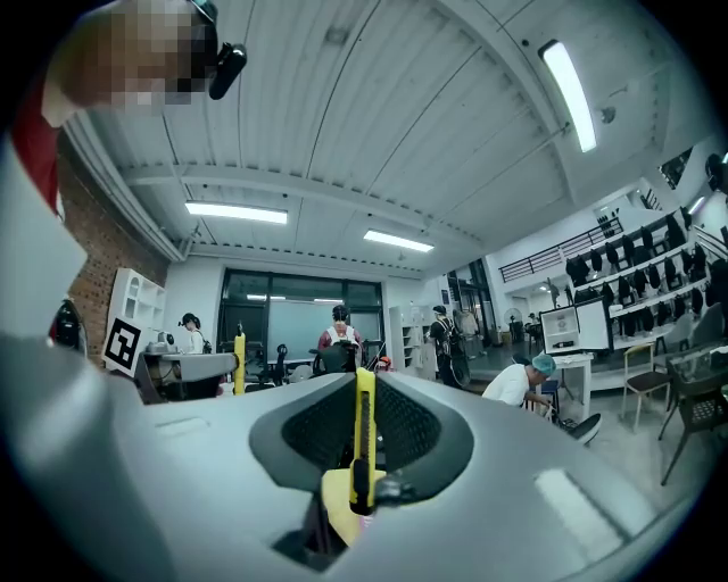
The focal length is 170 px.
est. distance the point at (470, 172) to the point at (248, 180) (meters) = 2.37
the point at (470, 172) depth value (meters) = 1.55
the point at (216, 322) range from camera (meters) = 2.51
